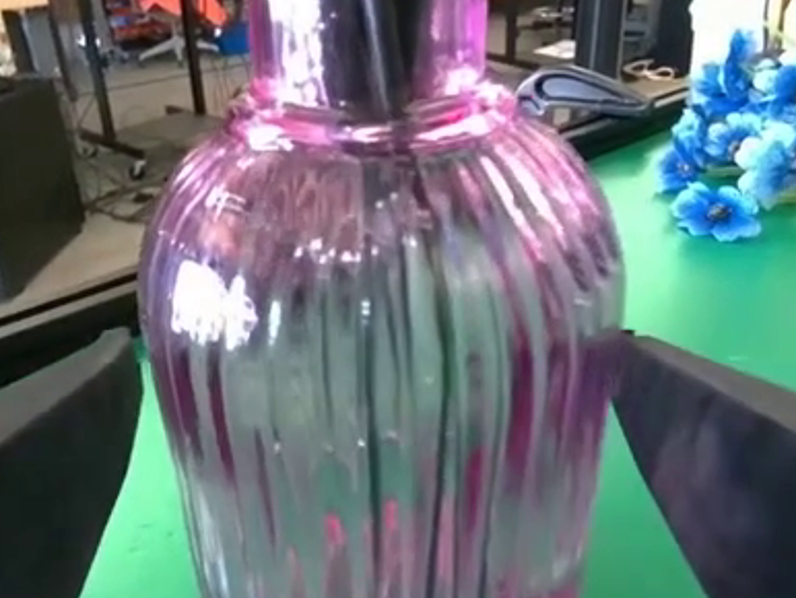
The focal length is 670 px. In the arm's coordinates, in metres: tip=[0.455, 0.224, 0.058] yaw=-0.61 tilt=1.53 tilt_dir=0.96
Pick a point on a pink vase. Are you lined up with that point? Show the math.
Pink vase: pixel (382, 273)
Spot straight below the gripper: below the picture
Offset right in the picture ≈ -0.003 m
Offset up in the picture ≈ -0.031 m, ignoring height (the point only appears above the landing spot because of the viewpoint)
Picture right, in the arm's axes = (cos(yaw), sin(yaw)) = (cos(-0.61), sin(-0.61)) = (0.820, -0.573)
Picture up, in the arm's axes = (-sin(yaw), cos(yaw)) = (0.573, 0.820)
Move = offset right * picture right + offset up * picture up = -0.003 * (0.820, -0.573) + (-0.031) * (0.573, 0.820) = (-0.020, -0.024) m
New position = tip + move = (0.455, 0.224) + (-0.020, -0.024) = (0.435, 0.200) m
Length of the move = sqrt((-0.020)^2 + (-0.024)^2) = 0.031 m
Lined up (within 0.02 m)? 0.031 >= 0.02, so no
